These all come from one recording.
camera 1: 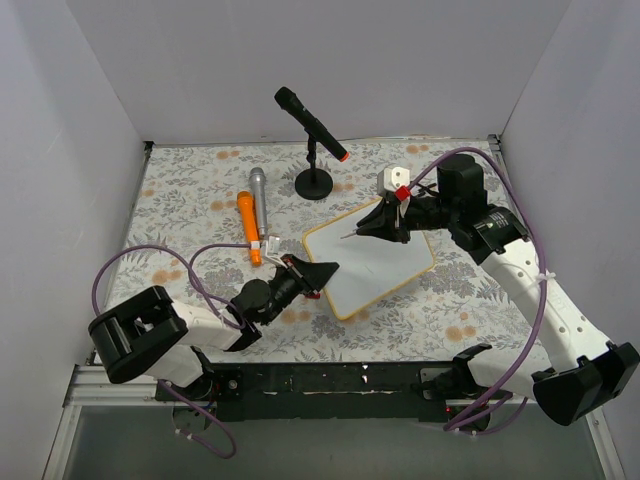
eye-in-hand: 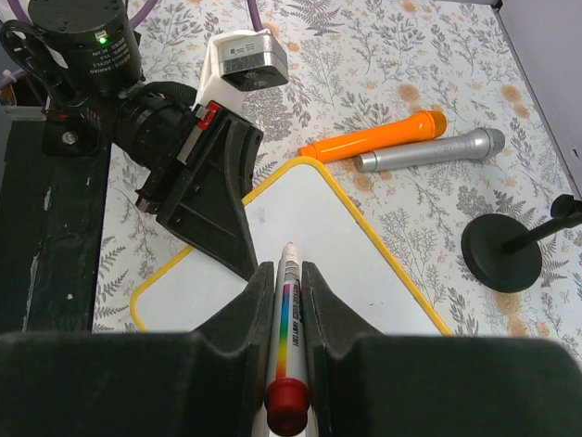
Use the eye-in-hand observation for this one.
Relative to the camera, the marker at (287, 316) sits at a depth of 4 inches.
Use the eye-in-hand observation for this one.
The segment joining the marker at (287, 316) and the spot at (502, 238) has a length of 20 inches.
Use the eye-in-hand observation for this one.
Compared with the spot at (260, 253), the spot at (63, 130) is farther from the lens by 8 inches.
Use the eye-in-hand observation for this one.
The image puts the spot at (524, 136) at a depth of 24 inches.
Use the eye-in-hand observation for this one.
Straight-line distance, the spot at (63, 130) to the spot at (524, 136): 28 inches.
